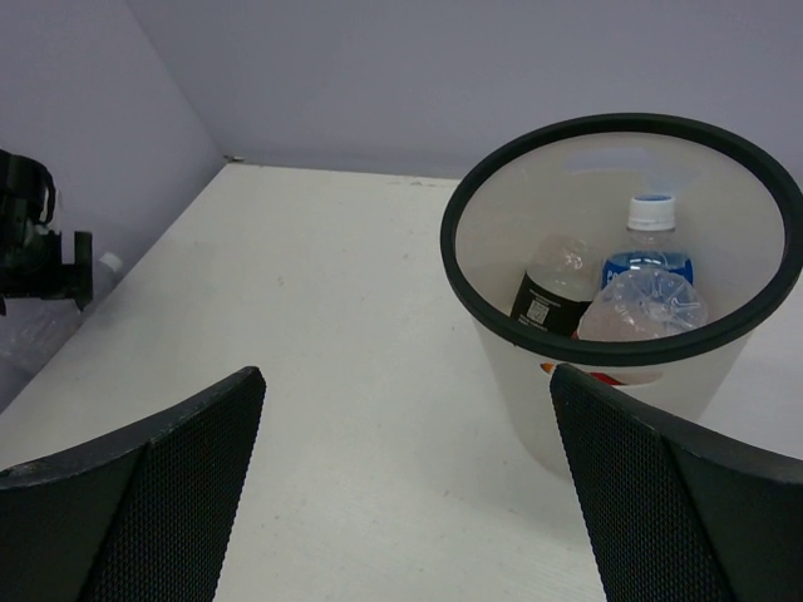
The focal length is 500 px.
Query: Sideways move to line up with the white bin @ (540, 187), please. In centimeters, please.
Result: right 9.7
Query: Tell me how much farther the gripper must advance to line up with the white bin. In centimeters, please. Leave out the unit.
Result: 22.2
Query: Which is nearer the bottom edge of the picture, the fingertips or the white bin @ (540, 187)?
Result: the fingertips
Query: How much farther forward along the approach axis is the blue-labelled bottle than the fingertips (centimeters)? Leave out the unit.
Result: 18.3
